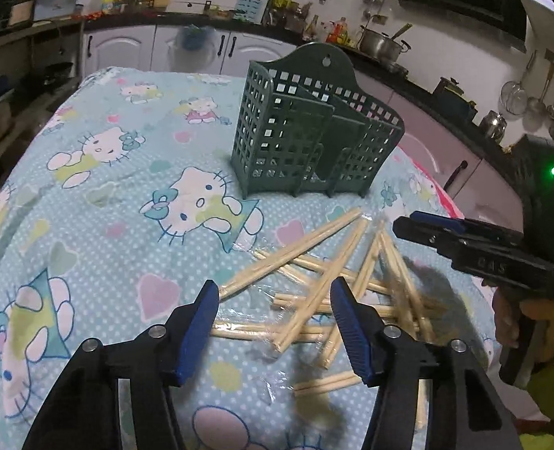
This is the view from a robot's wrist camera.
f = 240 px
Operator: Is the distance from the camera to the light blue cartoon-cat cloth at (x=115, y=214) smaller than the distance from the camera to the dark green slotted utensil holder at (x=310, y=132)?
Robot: Yes.
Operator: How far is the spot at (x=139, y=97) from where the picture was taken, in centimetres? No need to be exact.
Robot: 34 cm.
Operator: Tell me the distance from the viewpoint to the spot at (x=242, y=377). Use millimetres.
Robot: 122 mm.
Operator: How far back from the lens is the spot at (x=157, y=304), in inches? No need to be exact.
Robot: 5 in.
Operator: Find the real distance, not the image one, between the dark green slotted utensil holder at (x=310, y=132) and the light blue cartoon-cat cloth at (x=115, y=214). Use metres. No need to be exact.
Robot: 0.19 m.
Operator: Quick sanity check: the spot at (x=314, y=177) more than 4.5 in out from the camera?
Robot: Yes.
